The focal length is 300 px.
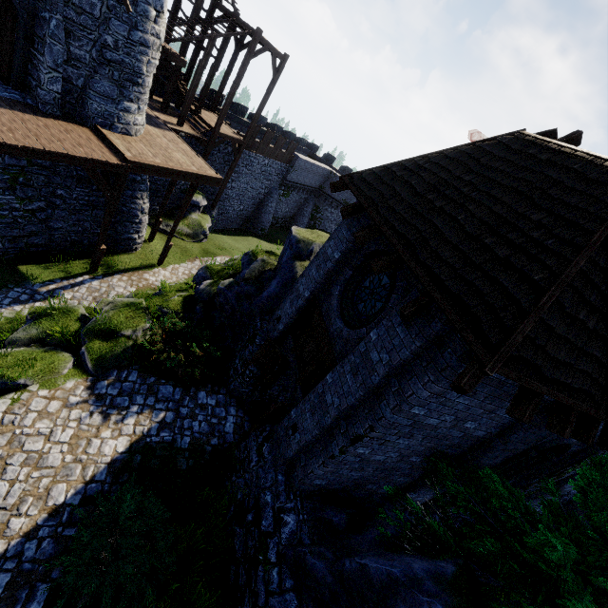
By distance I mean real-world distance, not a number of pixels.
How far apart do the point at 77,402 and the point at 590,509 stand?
1068 centimetres

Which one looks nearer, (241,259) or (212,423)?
(212,423)

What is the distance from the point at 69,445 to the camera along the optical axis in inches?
290

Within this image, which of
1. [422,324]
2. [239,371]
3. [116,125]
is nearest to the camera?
[422,324]

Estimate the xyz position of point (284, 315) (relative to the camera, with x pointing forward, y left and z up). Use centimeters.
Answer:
(977, 63, -38)

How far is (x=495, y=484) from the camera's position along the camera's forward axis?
5148 millimetres

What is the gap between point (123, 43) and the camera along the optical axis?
11.1 meters

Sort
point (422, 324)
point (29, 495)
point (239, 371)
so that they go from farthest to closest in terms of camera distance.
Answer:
1. point (239, 371)
2. point (29, 495)
3. point (422, 324)

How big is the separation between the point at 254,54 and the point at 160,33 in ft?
26.3

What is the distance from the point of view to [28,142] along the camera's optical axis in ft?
29.8

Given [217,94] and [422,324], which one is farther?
[217,94]

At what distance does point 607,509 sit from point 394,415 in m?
2.90

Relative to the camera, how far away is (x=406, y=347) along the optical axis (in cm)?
524

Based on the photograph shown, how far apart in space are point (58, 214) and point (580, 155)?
687 inches

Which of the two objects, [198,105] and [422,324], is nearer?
[422,324]

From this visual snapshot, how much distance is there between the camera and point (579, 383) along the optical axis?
4.79 meters

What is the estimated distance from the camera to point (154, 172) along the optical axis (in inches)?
501

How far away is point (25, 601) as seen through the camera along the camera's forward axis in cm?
523

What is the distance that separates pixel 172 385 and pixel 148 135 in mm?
12100

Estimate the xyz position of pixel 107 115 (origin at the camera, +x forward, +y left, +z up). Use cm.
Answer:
(1220, 787, 756)

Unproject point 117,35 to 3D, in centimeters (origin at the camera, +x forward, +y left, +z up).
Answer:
(1085, 666, 958)

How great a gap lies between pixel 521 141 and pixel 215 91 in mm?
24175

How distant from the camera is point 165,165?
42.7 feet
